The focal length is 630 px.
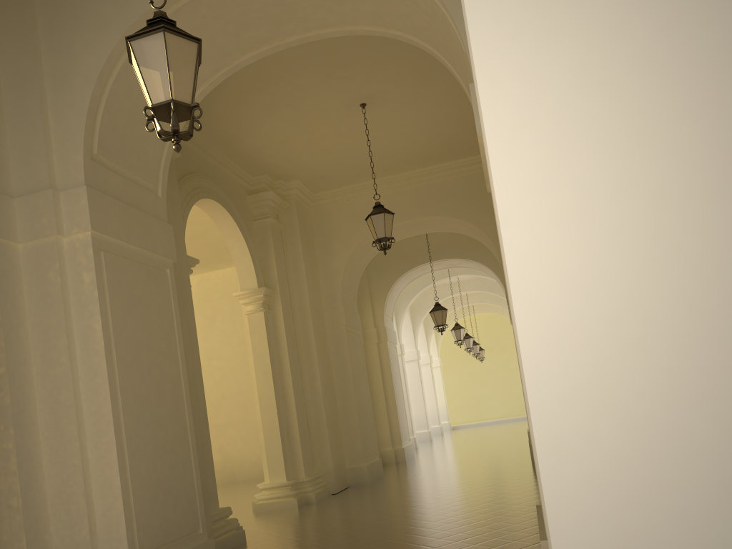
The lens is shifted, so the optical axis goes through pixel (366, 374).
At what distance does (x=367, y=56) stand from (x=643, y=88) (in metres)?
9.57

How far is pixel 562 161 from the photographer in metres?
0.43

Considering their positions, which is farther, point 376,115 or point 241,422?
point 241,422

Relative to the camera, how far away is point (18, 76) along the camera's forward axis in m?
5.89

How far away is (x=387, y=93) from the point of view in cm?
1007

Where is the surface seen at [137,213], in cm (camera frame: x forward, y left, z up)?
(652, 238, 168)

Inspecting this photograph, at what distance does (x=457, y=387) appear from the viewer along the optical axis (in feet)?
131

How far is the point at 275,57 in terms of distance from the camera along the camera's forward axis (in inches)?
341

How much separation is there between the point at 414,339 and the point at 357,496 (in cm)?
1594

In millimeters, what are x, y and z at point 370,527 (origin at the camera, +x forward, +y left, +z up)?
(8606, -64, -2101)

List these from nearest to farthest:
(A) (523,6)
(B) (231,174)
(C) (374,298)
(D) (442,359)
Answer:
(A) (523,6)
(B) (231,174)
(C) (374,298)
(D) (442,359)

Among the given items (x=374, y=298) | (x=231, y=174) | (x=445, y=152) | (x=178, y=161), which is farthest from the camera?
(x=374, y=298)

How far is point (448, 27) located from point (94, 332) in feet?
13.6

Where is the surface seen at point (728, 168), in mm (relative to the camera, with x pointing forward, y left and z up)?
(405, -234, 133)

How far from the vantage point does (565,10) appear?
17.1 inches

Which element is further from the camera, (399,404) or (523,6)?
(399,404)

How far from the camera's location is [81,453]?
563 cm

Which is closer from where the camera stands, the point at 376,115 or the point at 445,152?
the point at 376,115

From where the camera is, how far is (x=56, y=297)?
225 inches

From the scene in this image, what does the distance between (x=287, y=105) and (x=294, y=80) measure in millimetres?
730

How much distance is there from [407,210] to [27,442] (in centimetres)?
998

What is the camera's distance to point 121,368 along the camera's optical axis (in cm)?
590

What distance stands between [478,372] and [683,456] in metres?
39.8
